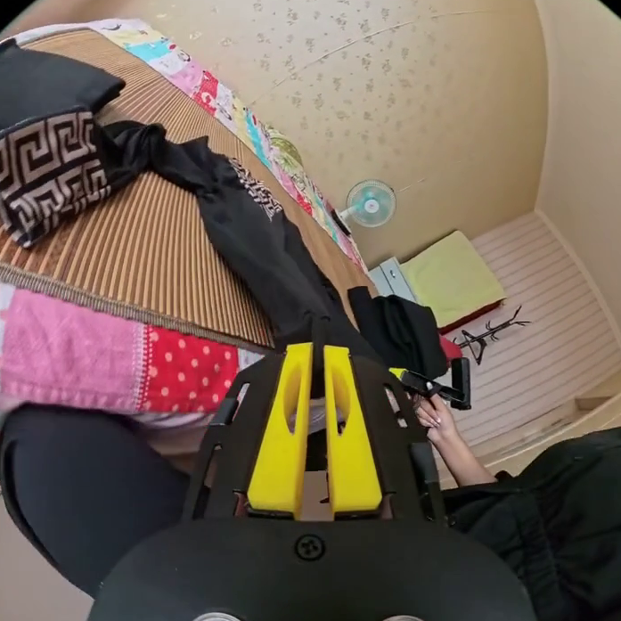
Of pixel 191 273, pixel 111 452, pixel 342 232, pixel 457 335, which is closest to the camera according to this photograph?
pixel 111 452

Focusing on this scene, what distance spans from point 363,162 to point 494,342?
300.0cm

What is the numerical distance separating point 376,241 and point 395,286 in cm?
69.5

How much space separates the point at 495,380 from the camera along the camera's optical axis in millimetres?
2916

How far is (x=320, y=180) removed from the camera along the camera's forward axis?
2.408 metres

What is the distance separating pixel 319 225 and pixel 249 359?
1.308m

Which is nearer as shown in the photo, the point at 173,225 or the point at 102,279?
the point at 102,279

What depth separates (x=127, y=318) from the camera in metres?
0.240

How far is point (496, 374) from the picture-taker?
2939mm

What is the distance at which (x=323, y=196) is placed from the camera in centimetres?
258.3

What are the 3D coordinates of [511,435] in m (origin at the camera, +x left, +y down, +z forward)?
(-2.867, 1.646, 2.538)

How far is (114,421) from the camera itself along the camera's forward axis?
207 mm

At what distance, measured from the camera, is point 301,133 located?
1946 millimetres

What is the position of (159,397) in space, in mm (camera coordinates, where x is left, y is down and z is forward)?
(177, 94, 250)

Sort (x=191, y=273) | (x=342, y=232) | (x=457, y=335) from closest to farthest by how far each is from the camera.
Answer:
(x=191, y=273), (x=342, y=232), (x=457, y=335)

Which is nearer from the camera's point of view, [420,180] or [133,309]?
[133,309]

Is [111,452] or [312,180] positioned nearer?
[111,452]

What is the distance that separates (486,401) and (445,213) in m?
2.769

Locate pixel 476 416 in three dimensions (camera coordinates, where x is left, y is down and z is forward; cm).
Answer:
(-239.9, 144.6, 290.8)

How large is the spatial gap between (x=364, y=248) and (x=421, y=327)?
2582 millimetres

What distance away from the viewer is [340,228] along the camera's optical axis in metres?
2.398

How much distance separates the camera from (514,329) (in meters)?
2.978

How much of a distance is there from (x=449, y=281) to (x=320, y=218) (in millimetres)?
2549
